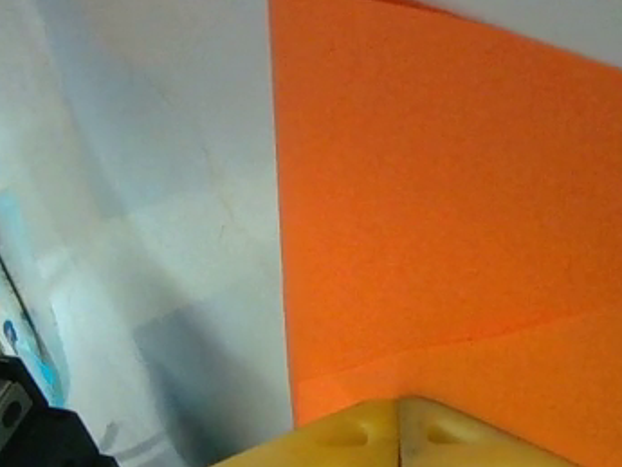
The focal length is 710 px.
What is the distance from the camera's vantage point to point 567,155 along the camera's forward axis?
0.058m

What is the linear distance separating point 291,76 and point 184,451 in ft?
0.526

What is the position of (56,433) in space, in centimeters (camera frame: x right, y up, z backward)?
(-6.5, -5.1, -19.4)

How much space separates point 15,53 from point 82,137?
60mm

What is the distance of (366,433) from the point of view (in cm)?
8.3

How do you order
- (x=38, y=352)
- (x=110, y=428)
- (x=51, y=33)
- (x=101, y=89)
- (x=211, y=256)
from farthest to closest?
(x=38, y=352) → (x=110, y=428) → (x=51, y=33) → (x=101, y=89) → (x=211, y=256)

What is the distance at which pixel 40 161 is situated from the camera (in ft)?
0.847

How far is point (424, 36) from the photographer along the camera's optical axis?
0.068 metres

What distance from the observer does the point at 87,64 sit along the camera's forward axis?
0.561 feet

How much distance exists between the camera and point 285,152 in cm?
9.7

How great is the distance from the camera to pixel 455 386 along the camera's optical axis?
8.5 cm

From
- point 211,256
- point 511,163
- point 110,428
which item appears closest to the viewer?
point 511,163

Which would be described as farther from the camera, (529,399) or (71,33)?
(71,33)

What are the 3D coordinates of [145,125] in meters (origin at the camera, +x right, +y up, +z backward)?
(-0.034, 0.023, -0.150)

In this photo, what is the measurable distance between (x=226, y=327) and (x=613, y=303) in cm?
10.0

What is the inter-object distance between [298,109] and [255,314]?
54 millimetres

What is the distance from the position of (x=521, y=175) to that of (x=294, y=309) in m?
0.054

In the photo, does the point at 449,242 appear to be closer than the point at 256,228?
Yes

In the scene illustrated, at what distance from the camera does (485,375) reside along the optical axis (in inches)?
3.11

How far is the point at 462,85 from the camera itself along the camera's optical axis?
6.6 centimetres

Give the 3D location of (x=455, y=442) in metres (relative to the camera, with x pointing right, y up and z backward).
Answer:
(0.017, -0.024, -0.081)

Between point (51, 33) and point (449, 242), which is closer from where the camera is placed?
point (449, 242)
